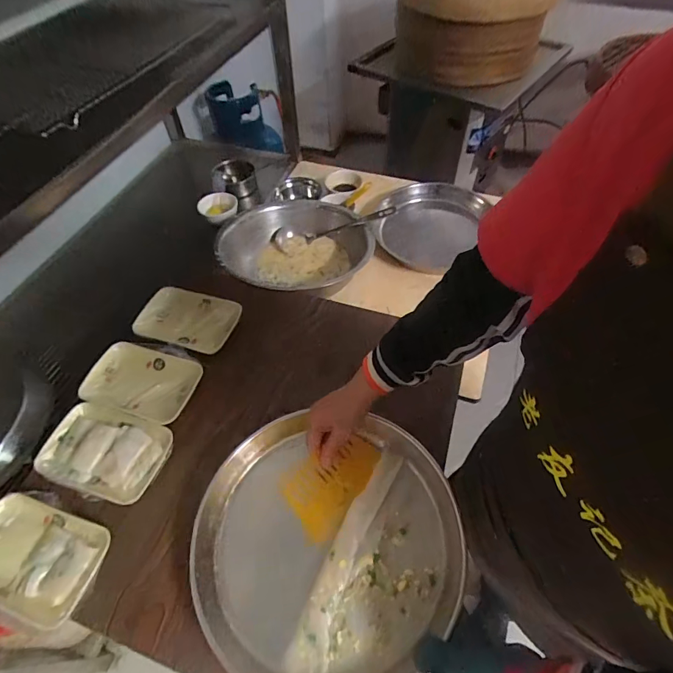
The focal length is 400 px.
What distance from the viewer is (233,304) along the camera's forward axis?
76.4cm

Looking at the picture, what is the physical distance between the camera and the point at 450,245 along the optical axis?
1.076 m

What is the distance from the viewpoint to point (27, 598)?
0.509 meters

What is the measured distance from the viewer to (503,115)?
150.1 cm

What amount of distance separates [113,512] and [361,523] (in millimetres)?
353

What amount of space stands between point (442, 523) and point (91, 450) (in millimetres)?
518

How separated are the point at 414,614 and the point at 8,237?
72.3 centimetres

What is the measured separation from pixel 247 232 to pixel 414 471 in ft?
2.288

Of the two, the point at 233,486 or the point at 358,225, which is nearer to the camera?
the point at 233,486

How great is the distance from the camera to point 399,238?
41.63 inches

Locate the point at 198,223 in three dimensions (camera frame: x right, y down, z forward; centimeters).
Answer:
(-41.7, -34.2, 121.1)

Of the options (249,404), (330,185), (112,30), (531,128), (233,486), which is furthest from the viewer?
(531,128)

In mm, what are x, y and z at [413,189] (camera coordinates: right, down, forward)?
(225, -427, 1169)

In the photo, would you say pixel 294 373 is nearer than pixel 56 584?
No

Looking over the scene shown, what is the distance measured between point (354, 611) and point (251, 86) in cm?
170.7

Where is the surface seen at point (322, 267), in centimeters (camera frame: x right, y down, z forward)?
(-3.5, -16.9, 98.6)

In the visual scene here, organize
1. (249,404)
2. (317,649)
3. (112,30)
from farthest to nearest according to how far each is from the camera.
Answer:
1. (112,30)
2. (249,404)
3. (317,649)

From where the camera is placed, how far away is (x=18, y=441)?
0.778 metres

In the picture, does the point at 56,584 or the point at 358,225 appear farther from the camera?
the point at 358,225

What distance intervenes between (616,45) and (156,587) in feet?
6.829

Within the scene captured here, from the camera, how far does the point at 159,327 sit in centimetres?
74.7

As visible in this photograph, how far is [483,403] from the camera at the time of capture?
2.686ft

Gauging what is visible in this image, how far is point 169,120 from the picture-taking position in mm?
1292
